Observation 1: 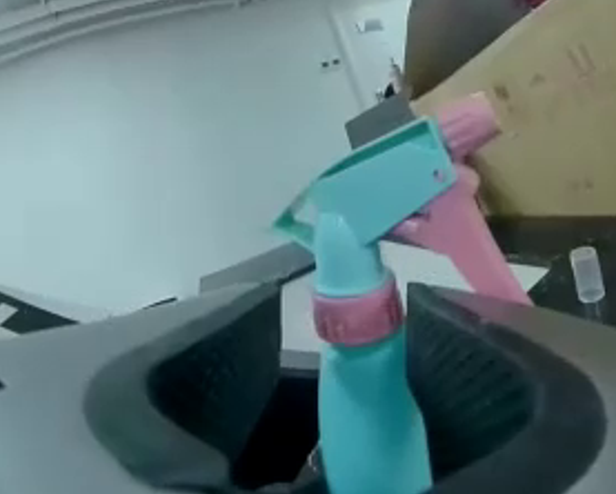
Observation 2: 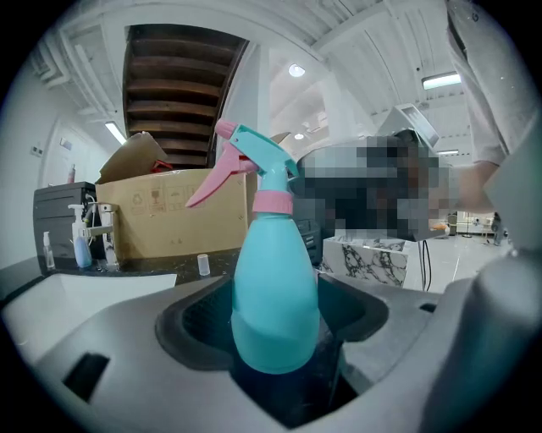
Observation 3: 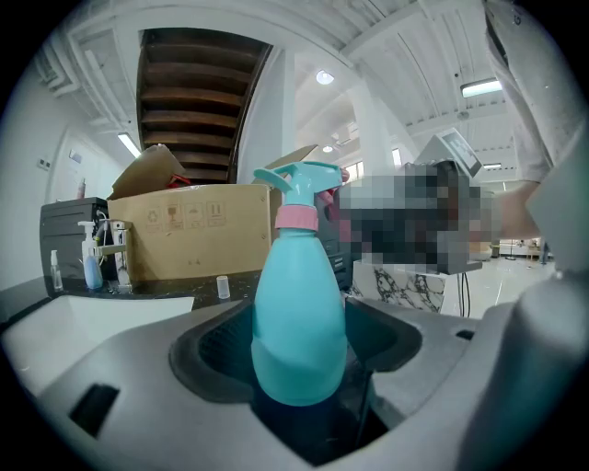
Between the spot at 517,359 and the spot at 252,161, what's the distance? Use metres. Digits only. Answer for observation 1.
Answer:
2.5
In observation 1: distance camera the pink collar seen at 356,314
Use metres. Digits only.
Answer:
0.1
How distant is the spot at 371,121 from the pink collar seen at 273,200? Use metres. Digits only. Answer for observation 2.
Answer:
2.6
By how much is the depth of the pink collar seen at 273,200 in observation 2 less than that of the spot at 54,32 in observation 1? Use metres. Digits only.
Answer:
1.7
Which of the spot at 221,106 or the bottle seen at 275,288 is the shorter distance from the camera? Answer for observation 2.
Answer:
bottle seen at 275,288
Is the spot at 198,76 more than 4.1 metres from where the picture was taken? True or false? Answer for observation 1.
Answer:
false
